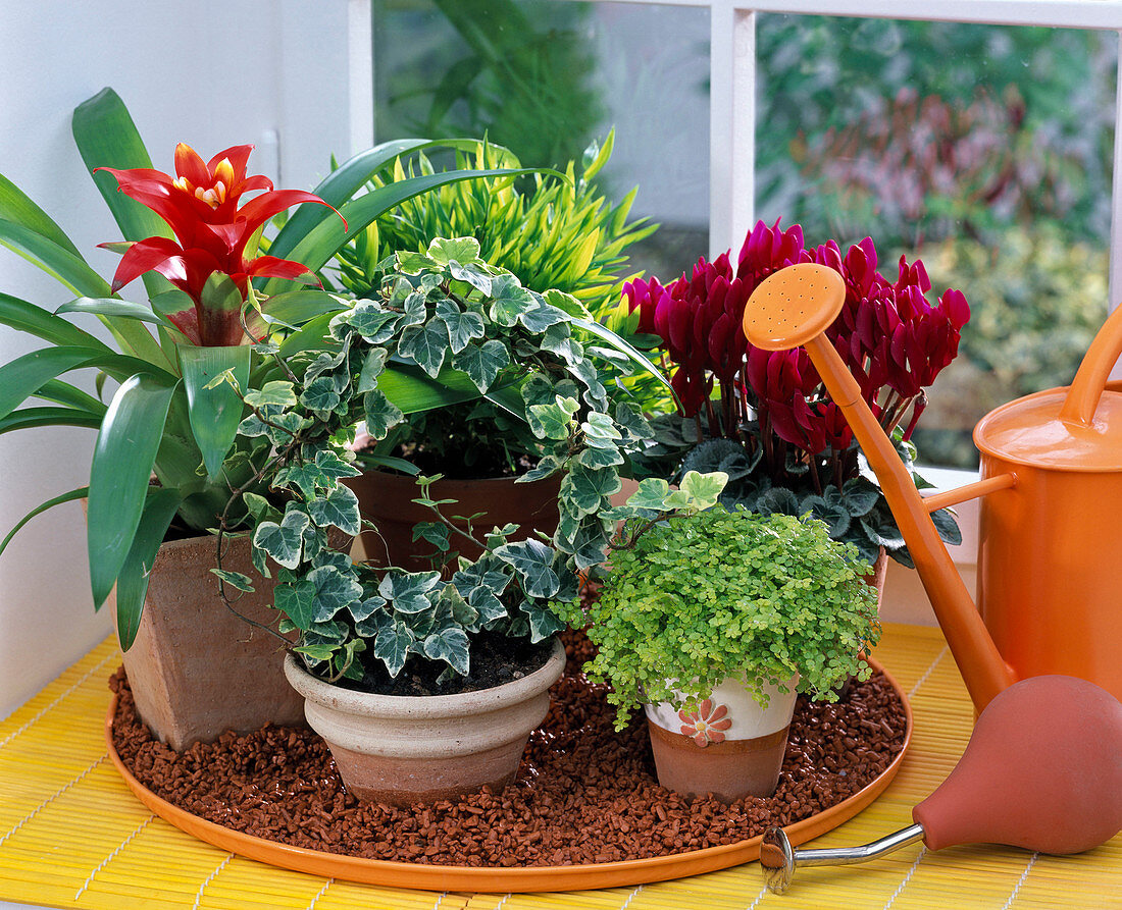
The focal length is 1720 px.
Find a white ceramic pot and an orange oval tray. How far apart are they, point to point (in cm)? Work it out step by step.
White ceramic pot: at (427, 734), depth ~ 87.6 cm
Orange oval tray: at (487, 873), depth ~ 85.0 cm
Offset in the image plane ~ 7.2 cm
Depth offset = 87.6 - 85.0 = 2.6 cm
Straight-line distance = sqrt(offset in the image plane**2 + depth offset**2) = sqrt(7.2**2 + 2.6**2) = 7.7 cm
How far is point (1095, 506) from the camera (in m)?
0.896
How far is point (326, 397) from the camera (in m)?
0.875
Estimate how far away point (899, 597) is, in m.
1.196
